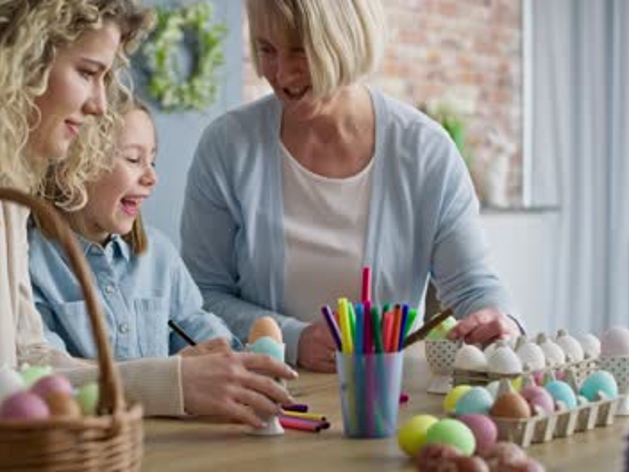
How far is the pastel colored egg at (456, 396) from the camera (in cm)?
220.6
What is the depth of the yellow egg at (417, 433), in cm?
203.1
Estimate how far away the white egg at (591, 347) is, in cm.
247.2
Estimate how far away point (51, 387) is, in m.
1.730
